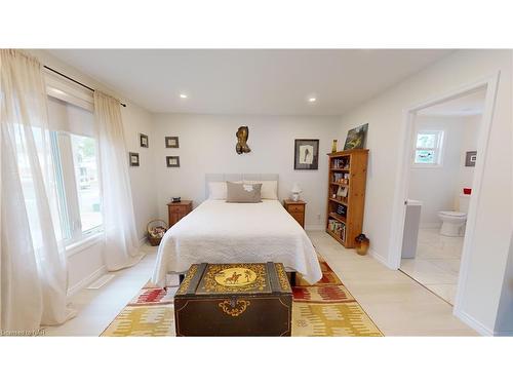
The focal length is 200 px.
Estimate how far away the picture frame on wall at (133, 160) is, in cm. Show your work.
Opposite edges: (134, 152), (134, 166)
True size ≈ 22.3 cm
Size in pixels = 166 - 152 = 14 px
Distance from the camera = focal length × true size / size in pixels = 200 × 22.3 / 14 = 318.6 cm
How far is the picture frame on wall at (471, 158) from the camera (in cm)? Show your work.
Opposite edges: (470, 150), (470, 167)
True size ≈ 31.7 cm
Size in pixels = 167 - 150 = 17 px
Distance from the camera = focal length × true size / size in pixels = 200 × 31.7 / 17 = 372.9 cm
